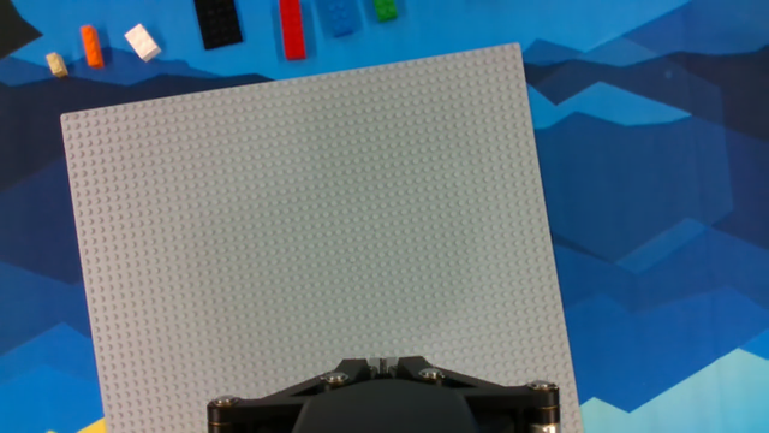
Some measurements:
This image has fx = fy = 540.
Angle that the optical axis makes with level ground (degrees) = 88
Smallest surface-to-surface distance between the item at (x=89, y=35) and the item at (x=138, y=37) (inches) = 1.0
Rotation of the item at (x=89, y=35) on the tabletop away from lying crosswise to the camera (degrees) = 76
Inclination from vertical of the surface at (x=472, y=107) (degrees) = 89
